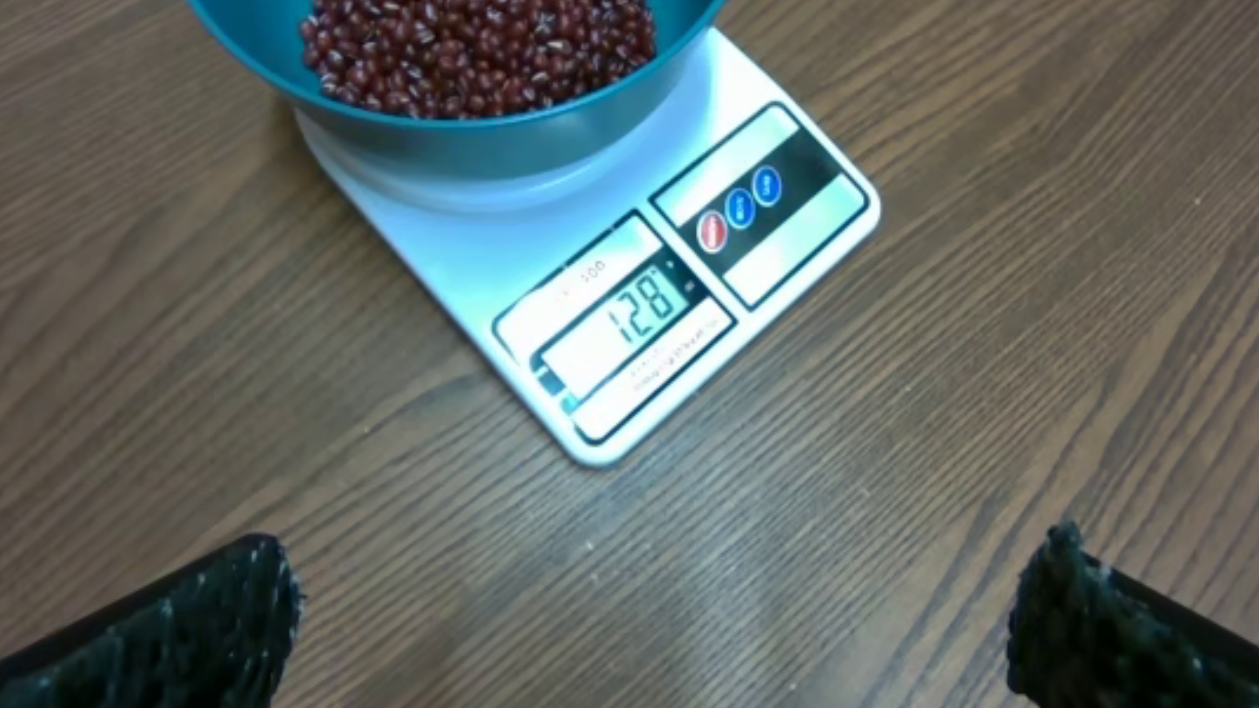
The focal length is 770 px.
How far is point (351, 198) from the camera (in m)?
0.27
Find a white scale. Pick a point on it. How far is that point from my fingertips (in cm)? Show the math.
Where the fingertips would meet: pixel (663, 581), depth ≈ 9.5 cm
White scale: pixel (615, 264), depth ≈ 27.1 cm
Forward = object depth − fingertip depth = 27.1 − 9.5 = 17.6 cm
Right of the fingertips ≈ -1.9 cm
Down from the fingertips ≈ -5.0 cm
Distance = √(forward² + right² + down²) = √(17.6² + (-1.9)² + (-5.0)²) = 18.4 cm
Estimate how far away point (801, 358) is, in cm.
28.5
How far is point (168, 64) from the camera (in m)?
0.31
